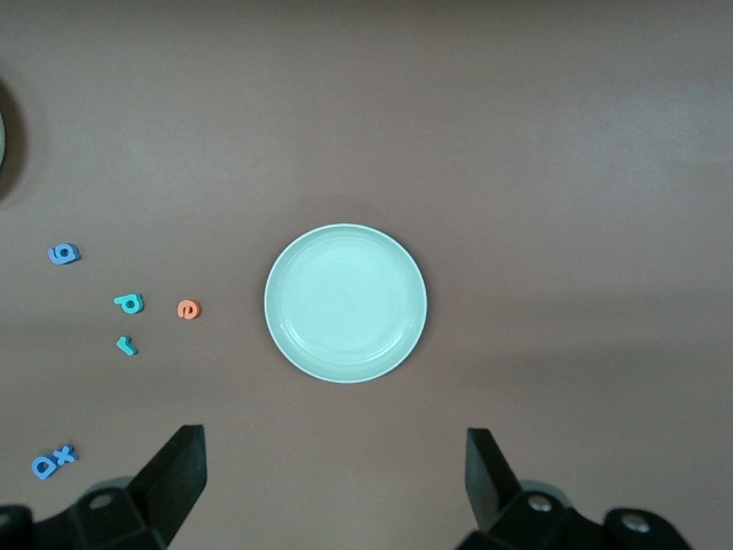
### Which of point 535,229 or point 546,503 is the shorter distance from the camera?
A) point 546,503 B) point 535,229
A

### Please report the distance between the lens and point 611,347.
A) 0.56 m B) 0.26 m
A

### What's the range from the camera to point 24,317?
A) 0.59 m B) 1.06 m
A

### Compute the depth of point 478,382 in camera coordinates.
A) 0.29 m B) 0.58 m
B

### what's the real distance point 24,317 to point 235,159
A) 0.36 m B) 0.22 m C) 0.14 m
A

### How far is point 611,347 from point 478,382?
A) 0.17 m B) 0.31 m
A

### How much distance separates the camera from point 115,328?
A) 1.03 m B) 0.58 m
B

